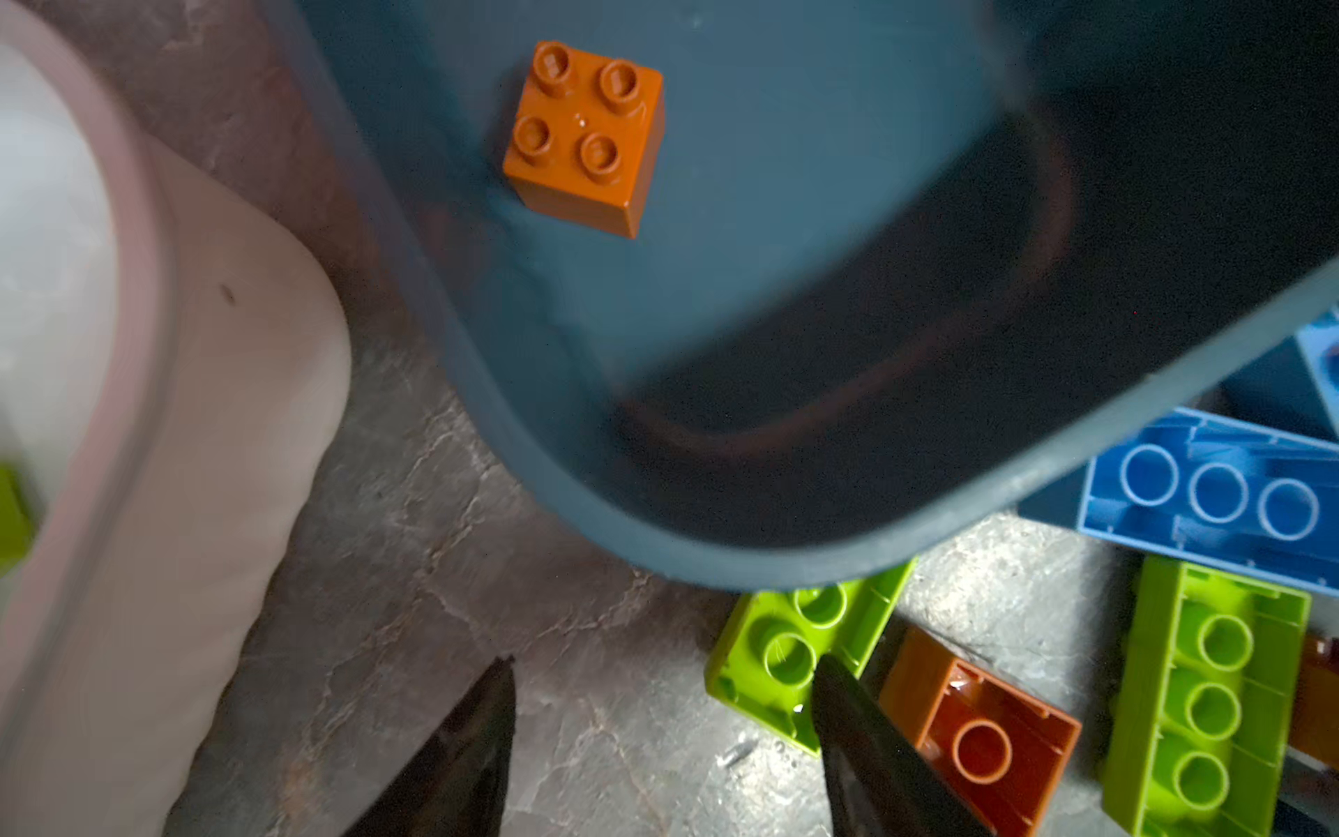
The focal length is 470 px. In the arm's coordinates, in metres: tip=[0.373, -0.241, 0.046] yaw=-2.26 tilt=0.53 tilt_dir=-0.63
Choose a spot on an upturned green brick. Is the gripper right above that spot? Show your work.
Upturned green brick: pixel (796, 646)
Where the gripper would land: (664, 622)
Offset right in the picture ~ 0.034 m
Offset up in the picture ~ -0.003 m
Picture right, in the arm's axes = (cos(yaw), sin(yaw)) = (cos(-2.26), sin(-2.26)) = (-0.636, -0.772)
Picture up, in the arm's axes = (-sin(yaw), cos(yaw)) = (0.772, -0.636)
Move = offset right * picture right + offset up * picture up = 0.034 * (-0.636, -0.772) + (-0.003) * (0.772, -0.636) = (-0.024, -0.024) m
Goal = tip + move = (0.373, -0.241) + (-0.024, -0.024) = (0.349, -0.265) m
Length of the move = sqrt((-0.024)**2 + (-0.024)**2) = 0.034 m
Lined up (within 0.02 m)? 0.034 >= 0.02, so no
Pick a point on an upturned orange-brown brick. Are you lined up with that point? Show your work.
Upturned orange-brown brick: pixel (978, 732)
Where the gripper would land: (664, 622)
Offset right in the picture ~ 0.074 m
Offset up in the picture ~ -0.019 m
Picture right, in the arm's axes = (cos(yaw), sin(yaw)) = (cos(-2.26), sin(-2.26)) = (-0.636, -0.772)
Picture up, in the arm's axes = (-sin(yaw), cos(yaw)) = (0.772, -0.636)
Move = offset right * picture right + offset up * picture up = 0.074 * (-0.636, -0.772) + (-0.019) * (0.772, -0.636) = (-0.062, -0.045) m
Goal = tip + move = (0.373, -0.241) + (-0.062, -0.045) = (0.311, -0.286) m
Length of the move = sqrt((-0.062)**2 + (-0.045)**2) = 0.077 m
Lined up (within 0.02 m)? 0.077 >= 0.02, so no
